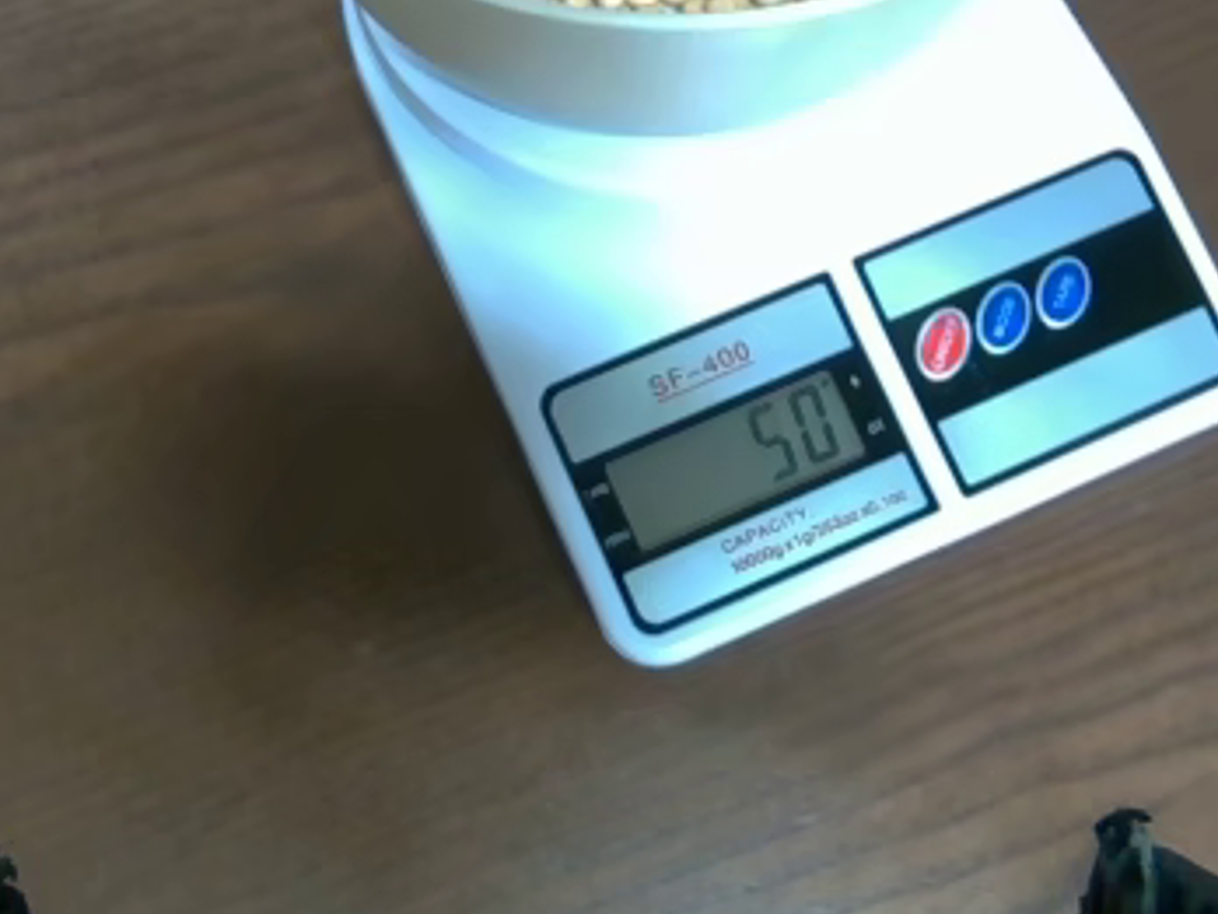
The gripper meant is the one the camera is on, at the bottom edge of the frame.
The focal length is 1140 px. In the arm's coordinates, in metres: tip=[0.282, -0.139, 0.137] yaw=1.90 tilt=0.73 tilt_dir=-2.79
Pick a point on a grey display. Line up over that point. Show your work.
Grey display: at (782, 435)
Going straight down, the gripper lands at: (563, 859)
Offset right in the picture ≈ 0.045 m
Offset up in the picture ≈ 0.085 m
Picture right, in the arm's axes = (cos(yaw), sin(yaw)) = (cos(1.90), sin(1.90)) = (-0.323, 0.946)
Picture up, in the arm's axes = (-sin(yaw), cos(yaw)) = (-0.946, -0.323)
Move = offset right * picture right + offset up * picture up = 0.045 * (-0.323, 0.946) + 0.085 * (-0.946, -0.323) = (-0.095, 0.015) m
Goal = tip + move = (0.282, -0.139) + (-0.095, 0.015) = (0.187, -0.124) m
Length of the move = sqrt((-0.095)^2 + 0.015^2) = 0.096 m
Lined up before the move (within 0.02 m)? 0.096 >= 0.02, so no
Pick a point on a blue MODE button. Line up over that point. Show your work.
Blue MODE button: at (1062, 292)
Going straight down, the gripper lands at: (563, 859)
Offset right in the picture ≈ 0.106 m
Offset up in the picture ≈ 0.116 m
Picture right, in the arm's axes = (cos(yaw), sin(yaw)) = (cos(1.90), sin(1.90)) = (-0.323, 0.946)
Picture up, in the arm's axes = (-sin(yaw), cos(yaw)) = (-0.946, -0.323)
Move = offset right * picture right + offset up * picture up = 0.106 * (-0.323, 0.946) + 0.116 * (-0.946, -0.323) = (-0.144, 0.063) m
Goal = tip + move = (0.282, -0.139) + (-0.144, 0.063) = (0.138, -0.076) m
Length of the move = sqrt((-0.144)^2 + 0.063^2) = 0.157 m
Lined up before the move (within 0.02 m)? 0.157 >= 0.02, so no
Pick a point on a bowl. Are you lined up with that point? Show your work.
Bowl: at (596, 68)
Going straight down, the gripper lands at: (563, 859)
Offset right in the picture ≈ 0.006 m
Offset up in the picture ≈ 0.120 m
Picture right, in the arm's axes = (cos(yaw), sin(yaw)) = (cos(1.90), sin(1.90)) = (-0.323, 0.946)
Picture up, in the arm's axes = (-sin(yaw), cos(yaw)) = (-0.946, -0.323)
Move = offset right * picture right + offset up * picture up = 0.006 * (-0.323, 0.946) + 0.120 * (-0.946, -0.323) = (-0.115, -0.033) m
Goal = tip + move = (0.282, -0.139) + (-0.115, -0.033) = (0.167, -0.172) m
Length of the move = sqrt((-0.115)^2 + (-0.033)^2) = 0.120 m
Lined up (within 0.02 m)? 0.120 >= 0.02, so no
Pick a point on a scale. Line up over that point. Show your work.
Scale: at (852, 316)
Going straight down, the gripper lands at: (563, 859)
Offset right in the picture ≈ 0.061 m
Offset up in the picture ≈ 0.110 m
Picture right, in the arm's axes = (cos(yaw), sin(yaw)) = (cos(1.90), sin(1.90)) = (-0.323, 0.946)
Picture up, in the arm's axes = (-sin(yaw), cos(yaw)) = (-0.946, -0.323)
Move = offset right * picture right + offset up * picture up = 0.061 * (-0.323, 0.946) + 0.110 * (-0.946, -0.323) = (-0.124, 0.022) m
Goal = tip + move = (0.282, -0.139) + (-0.124, 0.022) = (0.158, -0.117) m
Length of the move = sqrt((-0.124)^2 + 0.022^2) = 0.126 m
Lined up before the move (within 0.02 m)? 0.126 >= 0.02, so no
